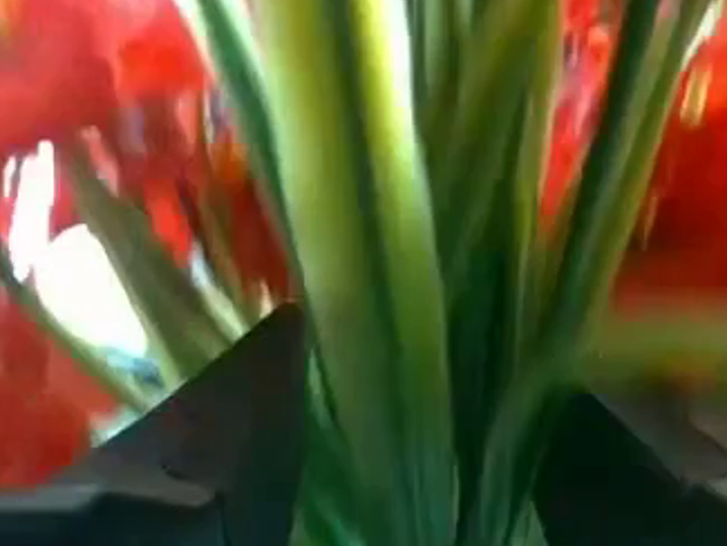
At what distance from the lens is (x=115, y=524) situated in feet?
0.13

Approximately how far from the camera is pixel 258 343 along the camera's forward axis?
90mm

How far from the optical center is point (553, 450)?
88 millimetres

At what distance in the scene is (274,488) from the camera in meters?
0.08

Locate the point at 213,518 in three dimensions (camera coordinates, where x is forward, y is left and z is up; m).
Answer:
(0.059, 0.012, -0.019)

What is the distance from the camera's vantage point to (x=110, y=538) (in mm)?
40

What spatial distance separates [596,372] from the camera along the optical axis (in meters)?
0.08

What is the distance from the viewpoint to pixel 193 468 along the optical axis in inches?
2.45

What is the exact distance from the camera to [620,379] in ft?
0.27

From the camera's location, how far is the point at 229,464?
0.06m
